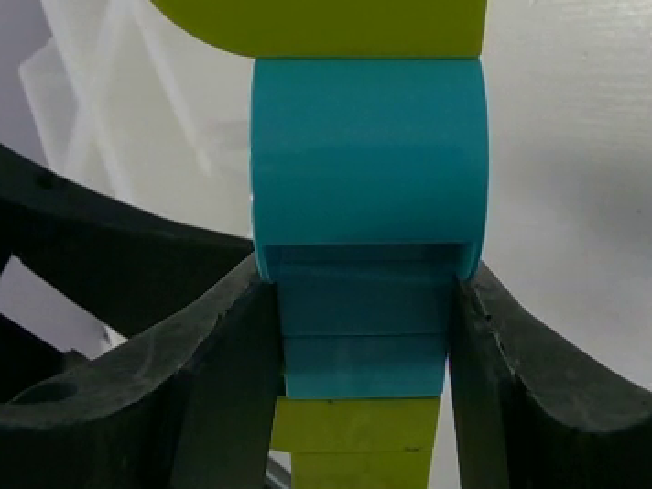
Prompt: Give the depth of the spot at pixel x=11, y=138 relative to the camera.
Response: Maybe 29.2 inches.

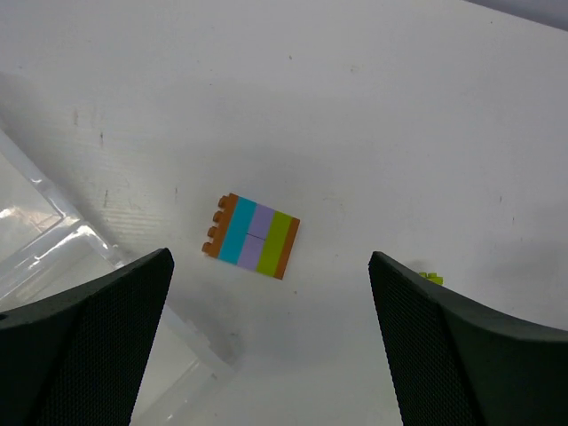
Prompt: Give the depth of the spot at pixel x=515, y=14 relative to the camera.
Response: Maybe 21.0 inches.

